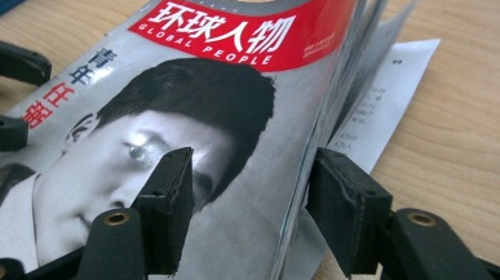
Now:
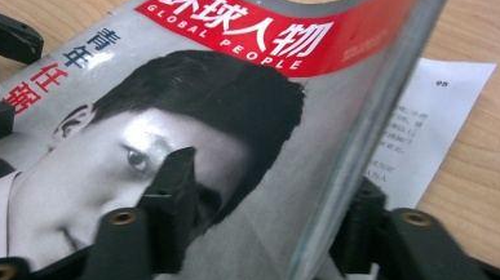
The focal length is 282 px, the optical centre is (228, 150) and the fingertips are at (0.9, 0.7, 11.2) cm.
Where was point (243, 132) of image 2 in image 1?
[226, 124]
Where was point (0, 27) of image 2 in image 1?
[15, 56]
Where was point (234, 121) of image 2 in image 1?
[218, 115]
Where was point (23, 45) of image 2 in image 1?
[35, 70]
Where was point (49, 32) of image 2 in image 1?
[62, 56]
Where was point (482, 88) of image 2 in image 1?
[428, 62]
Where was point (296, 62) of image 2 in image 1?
[267, 57]
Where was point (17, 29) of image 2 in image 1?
[29, 57]
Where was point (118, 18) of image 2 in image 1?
[114, 39]
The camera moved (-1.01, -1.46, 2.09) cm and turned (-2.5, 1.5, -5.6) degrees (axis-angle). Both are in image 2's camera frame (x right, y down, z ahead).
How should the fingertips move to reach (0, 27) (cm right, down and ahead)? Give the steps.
Same point in image 1: (15, 56)
Lens distortion: small, but the shift is too small to rely on once the turn is undone
Depth by eye ~ 15.3 cm
Right of the camera ~ -12.5 cm
Down from the camera ~ -6.8 cm
From the fingertips = (right, down, depth) - fingertips = (-12.5, -6.8, 15.3) - (0.9, 0.7, 11.2) = (-13.4, -7.5, 4.1) cm
Between the fingers? no
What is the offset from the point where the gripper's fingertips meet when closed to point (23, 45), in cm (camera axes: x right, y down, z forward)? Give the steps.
Same point in image 1: (35, 70)
Lens distortion: small
Without the rotation = (35, 70) rotated by (2.5, -1.5, 5.6) degrees = (31, 35)
Parallax in y = 35 - 45 = -10 px
Pixels from centre = 35 - 150 = -115 px
Depth = (focal length * move down - pixels from centre * move ahead) / parallax = (282 * (-1.46) - (-115) * 2.09) / (-10) = (-411.72 - (-240.35)) / (-10) = -171.37 / (-10) = 17.1 cm
Right of the camera = (x - centre x) * depth / focal length = (23 - 228) * 17.1 / 282 = -12.4 cm
Down from the camera = (y - centre y) * depth / focal length = (45 - 150) * 17.1 / 282 = -6.4 cm
From the fingertips = (right, down, depth) - fingertips = (-12.4, -6.4, 17.1) - (0.9, 0.7, 11.2) = (-13.3, -7.1, 5.9) cm
Between the fingers? no
